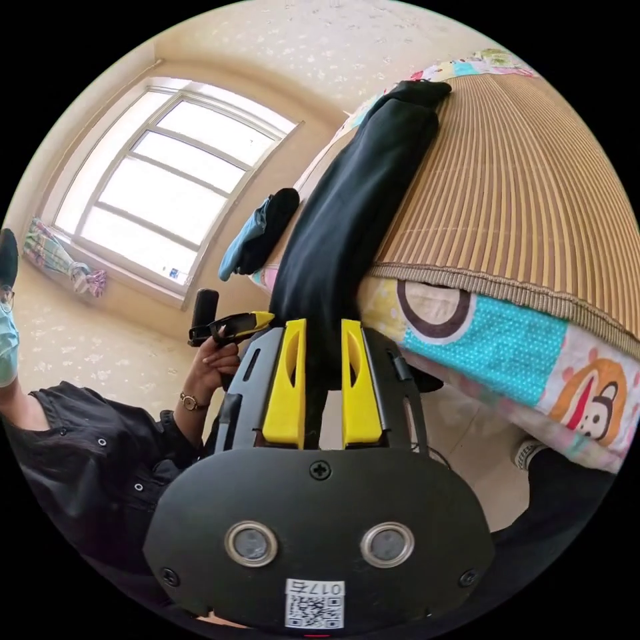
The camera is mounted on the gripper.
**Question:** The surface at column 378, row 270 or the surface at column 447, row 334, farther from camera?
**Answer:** The surface at column 378, row 270

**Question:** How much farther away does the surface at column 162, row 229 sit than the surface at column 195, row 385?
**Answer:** 747 millimetres

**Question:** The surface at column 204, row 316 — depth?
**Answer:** 290 millimetres

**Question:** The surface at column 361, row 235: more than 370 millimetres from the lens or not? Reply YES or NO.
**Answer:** NO

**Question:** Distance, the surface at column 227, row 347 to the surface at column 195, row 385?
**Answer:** 96 millimetres

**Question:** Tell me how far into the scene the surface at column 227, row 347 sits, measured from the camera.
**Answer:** 276 millimetres

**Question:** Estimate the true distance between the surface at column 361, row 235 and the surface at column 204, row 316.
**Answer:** 280 millimetres

